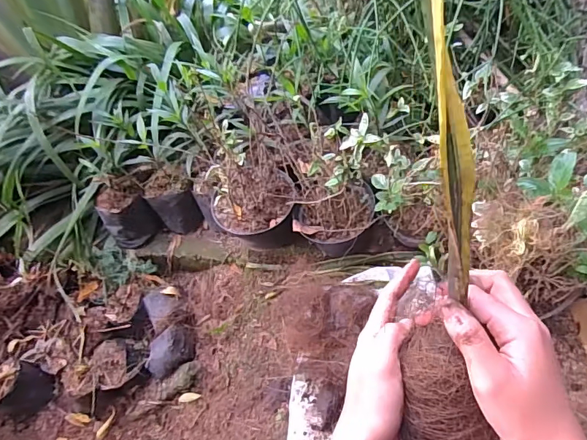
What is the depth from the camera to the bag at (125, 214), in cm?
111.9
